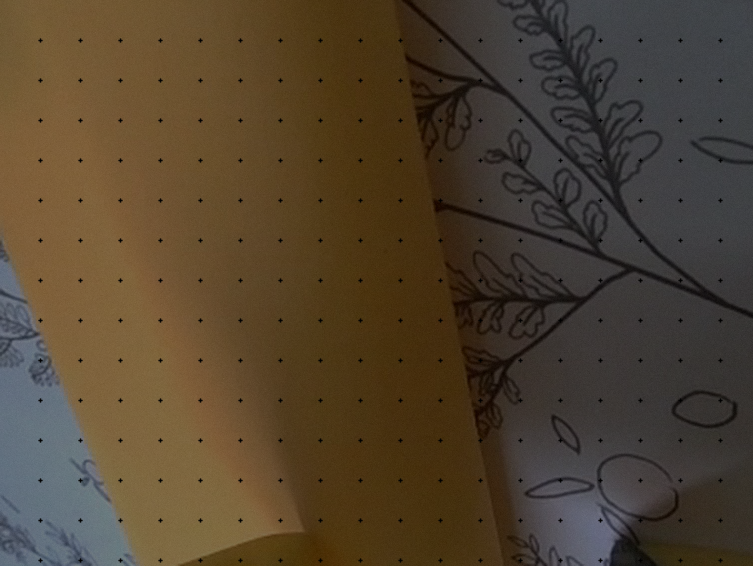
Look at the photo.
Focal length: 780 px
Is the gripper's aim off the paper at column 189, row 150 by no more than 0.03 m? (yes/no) No
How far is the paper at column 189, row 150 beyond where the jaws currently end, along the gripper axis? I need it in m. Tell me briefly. The paper at column 189, row 150 is 0.008 m ahead.
